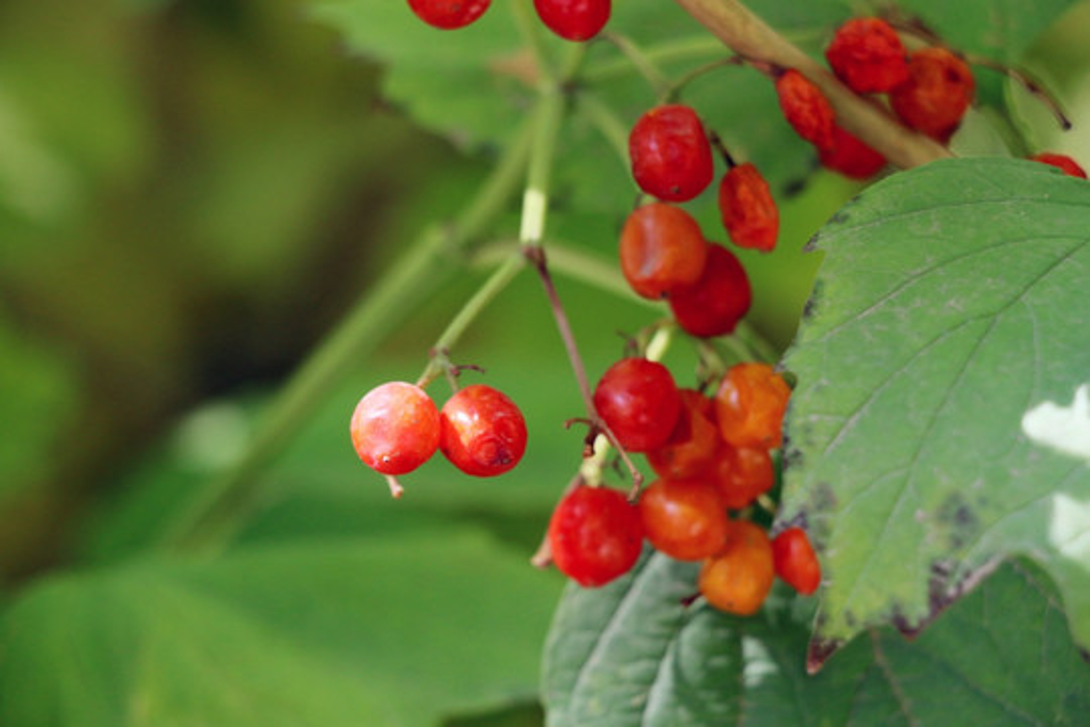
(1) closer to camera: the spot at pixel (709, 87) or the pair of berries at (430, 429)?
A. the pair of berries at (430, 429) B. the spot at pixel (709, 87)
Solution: A
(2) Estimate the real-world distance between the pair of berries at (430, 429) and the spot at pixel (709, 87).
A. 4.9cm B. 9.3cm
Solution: B
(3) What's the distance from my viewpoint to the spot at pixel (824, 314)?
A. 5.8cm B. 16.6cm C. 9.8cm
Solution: B
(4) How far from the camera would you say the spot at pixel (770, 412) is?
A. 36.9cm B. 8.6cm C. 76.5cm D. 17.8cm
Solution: D
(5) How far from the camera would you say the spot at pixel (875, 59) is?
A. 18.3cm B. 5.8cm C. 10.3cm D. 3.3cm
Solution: A
